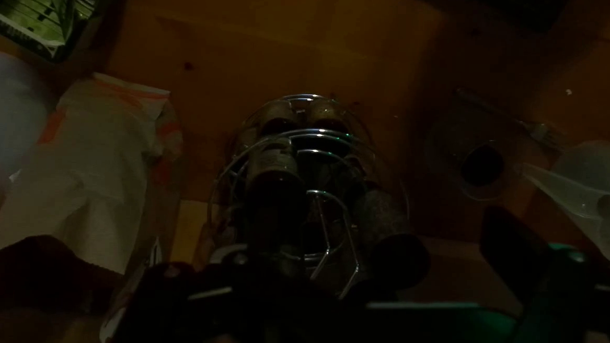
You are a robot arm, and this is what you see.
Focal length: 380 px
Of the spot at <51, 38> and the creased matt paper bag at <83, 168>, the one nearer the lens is the creased matt paper bag at <83, 168>.
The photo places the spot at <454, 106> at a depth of 0.491 m.
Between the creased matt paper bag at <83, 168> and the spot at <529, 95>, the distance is 0.504 m.
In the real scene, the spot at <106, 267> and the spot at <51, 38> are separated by 0.251 m, point to point.
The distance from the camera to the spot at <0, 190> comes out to 0.325 m.
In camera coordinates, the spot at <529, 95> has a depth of 0.491 m.
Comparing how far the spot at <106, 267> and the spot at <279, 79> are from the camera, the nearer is the spot at <106, 267>.
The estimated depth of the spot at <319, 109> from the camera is 0.419 m.
